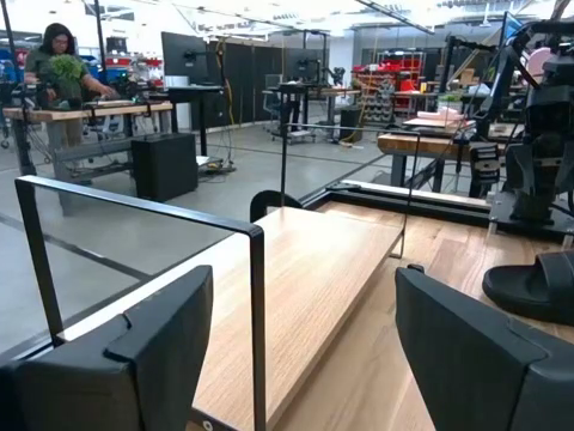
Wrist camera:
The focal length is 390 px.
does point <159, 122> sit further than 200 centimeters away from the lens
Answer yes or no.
Yes
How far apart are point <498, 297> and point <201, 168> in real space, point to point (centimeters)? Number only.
403.4
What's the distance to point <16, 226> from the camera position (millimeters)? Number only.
2959
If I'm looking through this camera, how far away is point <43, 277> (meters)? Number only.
0.308
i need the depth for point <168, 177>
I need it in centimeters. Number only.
366.3
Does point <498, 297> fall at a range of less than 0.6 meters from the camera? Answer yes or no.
Yes
